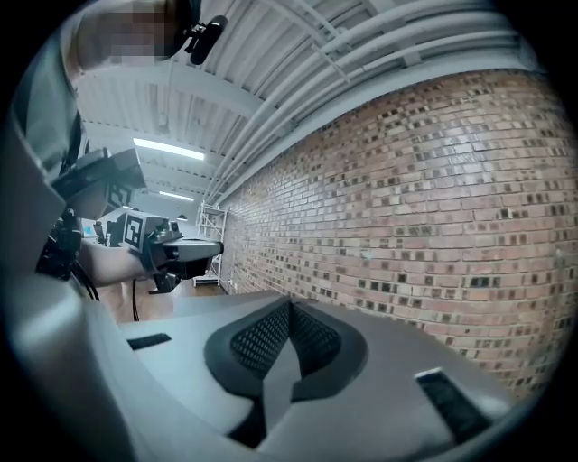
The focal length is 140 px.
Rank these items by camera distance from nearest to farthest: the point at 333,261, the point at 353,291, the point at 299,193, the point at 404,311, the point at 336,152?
the point at 404,311 < the point at 353,291 < the point at 333,261 < the point at 336,152 < the point at 299,193

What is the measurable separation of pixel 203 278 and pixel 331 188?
3.355 meters

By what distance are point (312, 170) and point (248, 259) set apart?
4.797ft

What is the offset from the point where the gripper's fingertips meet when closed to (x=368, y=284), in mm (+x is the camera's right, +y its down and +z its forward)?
(466, 287, 593)

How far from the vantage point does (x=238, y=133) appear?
2.003 metres

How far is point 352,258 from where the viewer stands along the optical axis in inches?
31.63

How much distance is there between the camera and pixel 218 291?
2.627m

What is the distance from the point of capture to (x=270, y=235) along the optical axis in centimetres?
156.0

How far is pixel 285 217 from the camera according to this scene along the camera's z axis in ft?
4.561

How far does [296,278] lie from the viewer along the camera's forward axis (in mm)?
1143

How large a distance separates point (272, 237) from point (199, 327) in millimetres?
1123

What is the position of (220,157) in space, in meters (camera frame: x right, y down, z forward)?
(-1.550, -1.564, 2.681)

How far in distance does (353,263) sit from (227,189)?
158.08 inches

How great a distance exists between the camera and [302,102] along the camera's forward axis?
1.155 m

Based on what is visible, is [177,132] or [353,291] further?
[177,132]

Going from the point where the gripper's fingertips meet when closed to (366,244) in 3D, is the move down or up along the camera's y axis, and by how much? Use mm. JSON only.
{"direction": "down", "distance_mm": 51}

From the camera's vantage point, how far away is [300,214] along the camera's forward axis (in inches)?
48.60

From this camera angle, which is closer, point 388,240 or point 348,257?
point 388,240

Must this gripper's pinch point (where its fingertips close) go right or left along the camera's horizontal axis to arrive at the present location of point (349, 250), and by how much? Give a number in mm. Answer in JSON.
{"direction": "right", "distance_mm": 394}

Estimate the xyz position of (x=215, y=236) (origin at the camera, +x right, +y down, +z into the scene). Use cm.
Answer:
(-210.8, 28.6, 357.6)

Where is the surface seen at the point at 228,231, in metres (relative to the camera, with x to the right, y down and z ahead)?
(-1.414, 0.107, 2.961)

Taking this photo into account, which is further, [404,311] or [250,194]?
[250,194]

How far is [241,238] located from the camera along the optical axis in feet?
7.351

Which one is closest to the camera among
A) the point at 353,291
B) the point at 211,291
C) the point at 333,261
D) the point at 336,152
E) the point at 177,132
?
the point at 353,291

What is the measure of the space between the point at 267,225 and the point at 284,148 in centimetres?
102.7

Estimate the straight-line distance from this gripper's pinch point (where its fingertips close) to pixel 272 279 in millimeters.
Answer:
1411

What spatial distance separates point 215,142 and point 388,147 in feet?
9.327
